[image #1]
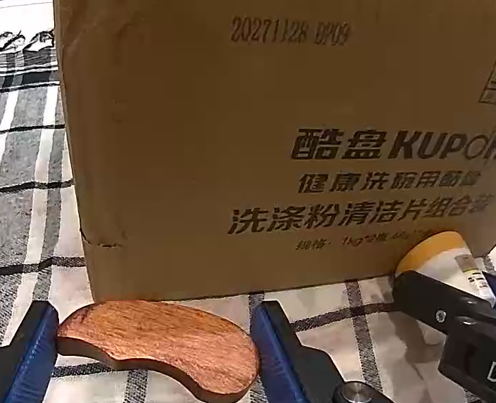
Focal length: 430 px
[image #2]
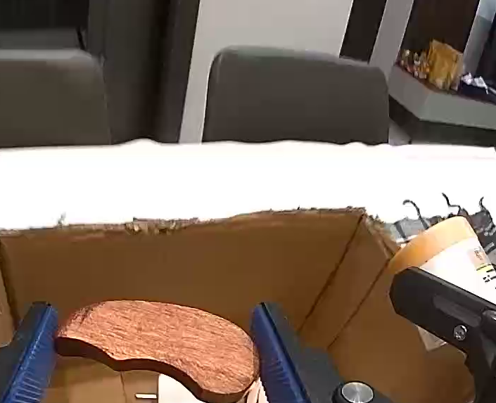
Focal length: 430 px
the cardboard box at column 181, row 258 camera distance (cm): 24
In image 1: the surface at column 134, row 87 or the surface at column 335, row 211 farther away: surface at column 335, row 211
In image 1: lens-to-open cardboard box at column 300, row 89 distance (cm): 12
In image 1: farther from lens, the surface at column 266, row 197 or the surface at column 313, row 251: surface at column 313, row 251
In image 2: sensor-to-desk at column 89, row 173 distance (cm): 49
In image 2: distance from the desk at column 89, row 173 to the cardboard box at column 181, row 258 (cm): 29
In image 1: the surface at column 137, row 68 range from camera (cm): 10
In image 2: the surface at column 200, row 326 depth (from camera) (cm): 11
